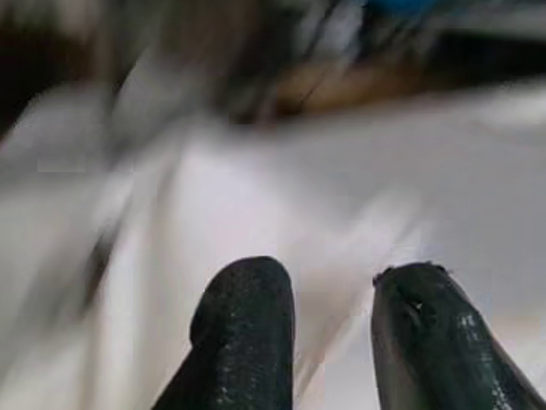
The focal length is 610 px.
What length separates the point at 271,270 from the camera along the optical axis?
93 millimetres

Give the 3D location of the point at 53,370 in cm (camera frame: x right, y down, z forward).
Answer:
(-7.8, 5.9, 21.3)

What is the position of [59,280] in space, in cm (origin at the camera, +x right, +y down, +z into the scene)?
(-9.0, 3.2, 25.7)

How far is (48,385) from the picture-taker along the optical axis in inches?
8.09

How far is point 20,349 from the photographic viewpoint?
0.228m

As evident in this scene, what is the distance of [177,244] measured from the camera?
0.235 metres

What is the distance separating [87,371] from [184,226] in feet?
0.222

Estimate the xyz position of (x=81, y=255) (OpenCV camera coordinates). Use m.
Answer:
(-0.084, 0.022, 0.269)

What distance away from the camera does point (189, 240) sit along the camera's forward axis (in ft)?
0.773

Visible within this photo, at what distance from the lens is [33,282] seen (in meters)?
0.255

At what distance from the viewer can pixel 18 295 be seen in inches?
9.76

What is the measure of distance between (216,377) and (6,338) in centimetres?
19.4

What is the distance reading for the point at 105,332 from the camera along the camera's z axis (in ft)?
0.702

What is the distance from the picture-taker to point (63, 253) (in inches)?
10.57
